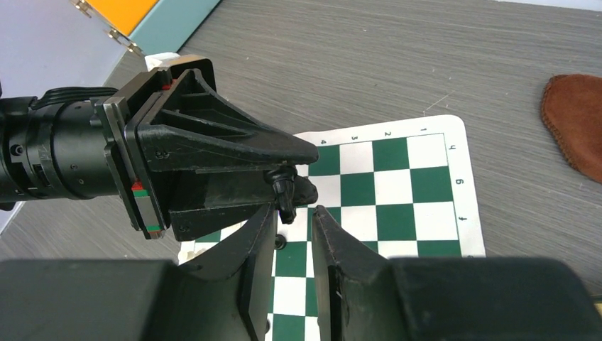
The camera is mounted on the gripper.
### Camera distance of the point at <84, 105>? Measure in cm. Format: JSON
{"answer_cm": 17.1}

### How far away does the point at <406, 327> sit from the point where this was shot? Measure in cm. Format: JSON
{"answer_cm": 3.2}

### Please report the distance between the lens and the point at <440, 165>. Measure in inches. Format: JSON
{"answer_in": 12.3}

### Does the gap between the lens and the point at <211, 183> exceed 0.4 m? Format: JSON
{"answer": false}

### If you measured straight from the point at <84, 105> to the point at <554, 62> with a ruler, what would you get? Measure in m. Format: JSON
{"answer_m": 0.413}

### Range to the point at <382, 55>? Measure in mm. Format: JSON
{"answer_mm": 381}

